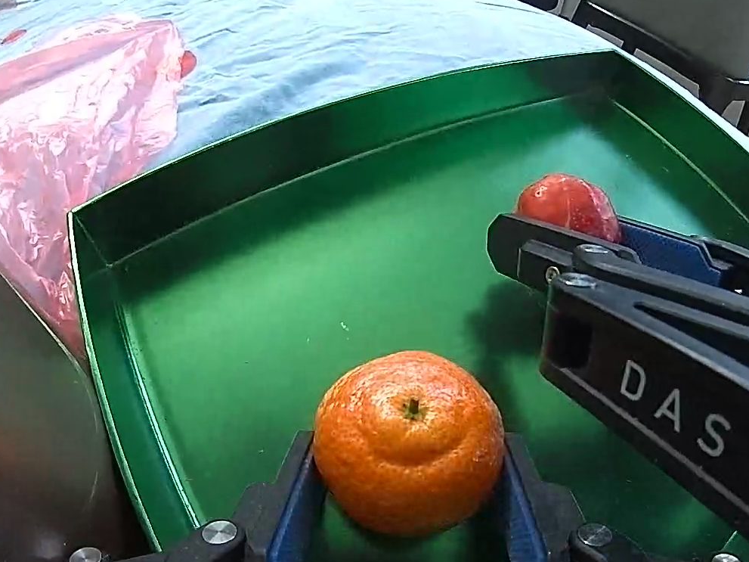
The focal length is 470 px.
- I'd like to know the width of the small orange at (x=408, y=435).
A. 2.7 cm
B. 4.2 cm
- B. 4.2 cm
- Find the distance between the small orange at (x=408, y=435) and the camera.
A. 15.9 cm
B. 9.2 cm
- B. 9.2 cm
